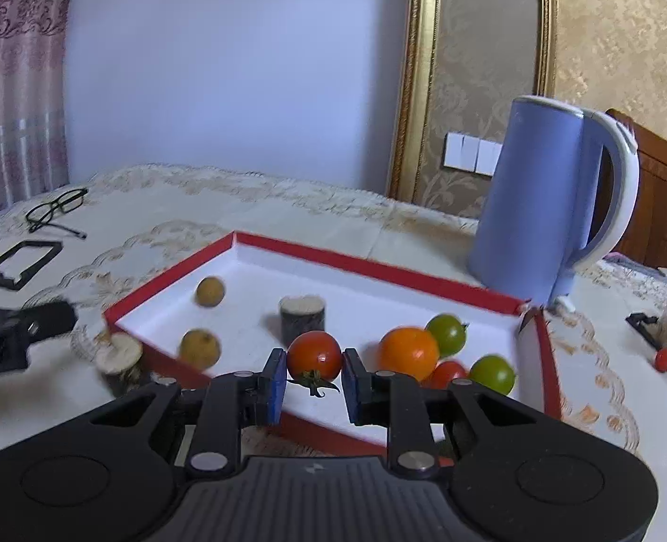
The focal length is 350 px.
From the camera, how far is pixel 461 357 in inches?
10.57

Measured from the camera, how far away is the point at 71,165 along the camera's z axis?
1.058 m

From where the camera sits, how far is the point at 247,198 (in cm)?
57.0

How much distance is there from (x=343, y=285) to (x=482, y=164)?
0.676 m

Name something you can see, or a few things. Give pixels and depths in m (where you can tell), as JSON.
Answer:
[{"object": "blue kettle", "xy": [539, 195], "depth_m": 0.321}, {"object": "cane stub", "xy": [302, 320], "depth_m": 0.247}, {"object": "small red tomato", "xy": [665, 359]}, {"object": "longan", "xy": [210, 292], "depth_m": 0.288}, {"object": "red box", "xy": [363, 266], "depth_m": 0.336}, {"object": "orange tomato", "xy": [408, 353], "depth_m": 0.229}]

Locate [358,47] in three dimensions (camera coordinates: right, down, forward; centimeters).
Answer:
(7.4, -60.5, 81.9)

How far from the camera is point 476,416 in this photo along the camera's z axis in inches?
2.79

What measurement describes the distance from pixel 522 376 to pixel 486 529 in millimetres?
251

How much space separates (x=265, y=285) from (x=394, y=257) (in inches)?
6.81

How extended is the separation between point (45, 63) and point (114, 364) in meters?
1.395

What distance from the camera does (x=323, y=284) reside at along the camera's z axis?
1.134 ft

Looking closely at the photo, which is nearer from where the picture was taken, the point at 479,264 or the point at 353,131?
the point at 479,264

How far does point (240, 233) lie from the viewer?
14.48 inches

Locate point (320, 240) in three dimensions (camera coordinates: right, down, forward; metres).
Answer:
(-0.016, -0.039, 0.453)

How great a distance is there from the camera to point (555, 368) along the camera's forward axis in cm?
21.3

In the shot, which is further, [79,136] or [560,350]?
[79,136]

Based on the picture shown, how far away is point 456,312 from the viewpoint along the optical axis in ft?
1.031

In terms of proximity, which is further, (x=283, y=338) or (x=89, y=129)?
(x=89, y=129)
